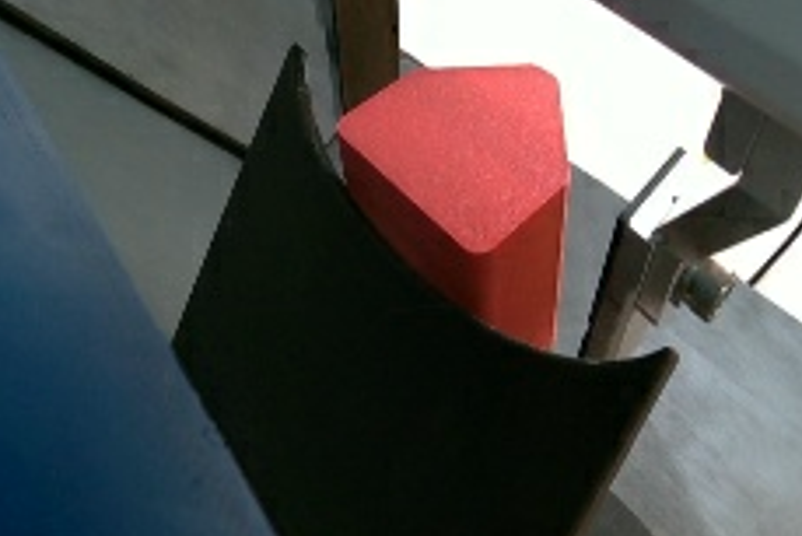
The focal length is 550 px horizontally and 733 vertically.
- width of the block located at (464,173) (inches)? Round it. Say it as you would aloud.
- Two inches.
